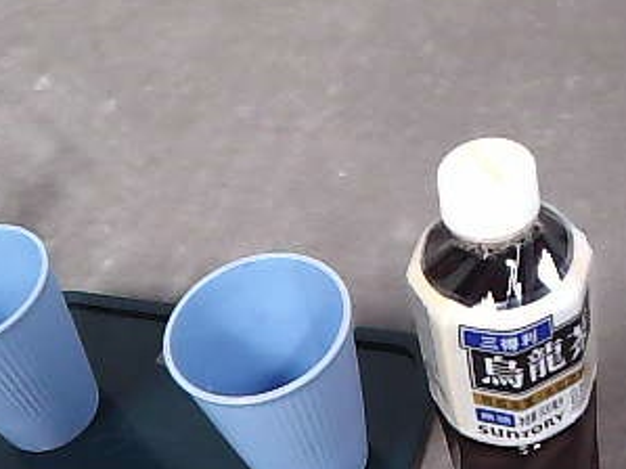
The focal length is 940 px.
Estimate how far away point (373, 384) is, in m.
0.497
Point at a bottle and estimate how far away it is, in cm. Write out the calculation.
Location: (495, 275)
Edge pixels: (424, 354), (594, 347)
Span in the image = √((594 − 424)² + (354 − 347)²) = 170 px
True span ≈ 5.8 cm
Distance = focal length × true span / span in the image = 940 × 5.8 / 170 = 32.1 cm
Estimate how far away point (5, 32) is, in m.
0.819
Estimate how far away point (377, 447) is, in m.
0.470
